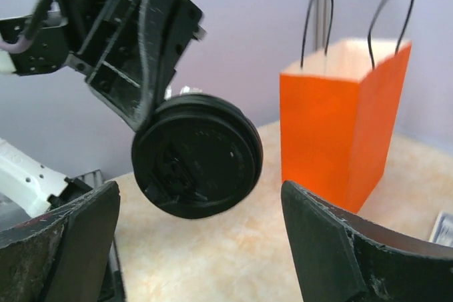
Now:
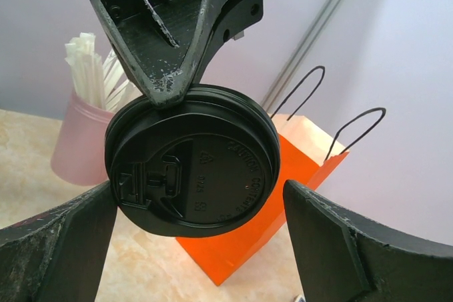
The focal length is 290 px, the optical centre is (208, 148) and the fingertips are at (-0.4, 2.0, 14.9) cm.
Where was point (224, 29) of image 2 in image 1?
[174, 46]
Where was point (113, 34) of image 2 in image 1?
[104, 102]
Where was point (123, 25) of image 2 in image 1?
[112, 89]
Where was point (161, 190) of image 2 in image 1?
[178, 184]
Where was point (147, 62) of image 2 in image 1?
[127, 106]
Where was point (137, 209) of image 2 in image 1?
[171, 204]
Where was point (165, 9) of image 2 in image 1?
[132, 61]
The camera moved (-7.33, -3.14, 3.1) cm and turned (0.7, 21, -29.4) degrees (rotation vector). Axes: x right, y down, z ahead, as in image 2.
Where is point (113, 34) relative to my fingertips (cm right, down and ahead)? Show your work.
Same point in image 1: (104, 102)
Lens distortion: small
Without the rotation = (104, 102) rotated by (-0.7, -21, 29.4) degrees = (12, 11)
Shift in x = 12 - 113 = -101 px
Pixels from centre = 12 - 208 = -196 px
Depth = (focal length * move right - pixels from centre * move ahead) / shift = (290 * (-7.33) - (-196) * 3.1) / (-101) = (-2125.7 - (-607.6)) / (-101) = -1518.1 / (-101) = 15.0 cm
Right of the camera = (x - centre x) * depth / focal length = (113 - 208) * 15.0 / 290 = -4.9 cm
Down from the camera = (y - centre y) * depth / focal length = (34 - 148) * 15.0 / 290 = -5.9 cm
From the fingertips = (right, down, depth) - fingertips = (-4.9, -5.9, 15.0) - (-0.4, 2.0, 14.9) = (-4.5, -7.9, 0.1) cm
Between the fingers? no
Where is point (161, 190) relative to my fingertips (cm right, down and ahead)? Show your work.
Same point in image 1: (178, 184)
Lens distortion: small
Without the rotation = (178, 184) rotated by (-0.7, -21, 29.4) degrees = (48, 141)
Shift in x = 48 - 161 = -113 px
Pixels from centre = 48 - 208 = -160 px
Depth = (focal length * move right - pixels from centre * move ahead) / shift = (290 * (-7.33) - (-160) * 3.1) / (-113) = (-2125.7 - (-496)) / (-113) = -1629.7 / (-113) = 14.4 cm
Right of the camera = (x - centre x) * depth / focal length = (161 - 208) * 14.4 / 290 = -2.3 cm
Down from the camera = (y - centre y) * depth / focal length = (190 - 148) * 14.4 / 290 = 2.1 cm
From the fingertips = (right, down, depth) - fingertips = (-2.3, 2.1, 14.4) - (-0.4, 2.0, 14.9) = (-1.9, 0.1, -0.5) cm
Between the fingers? yes
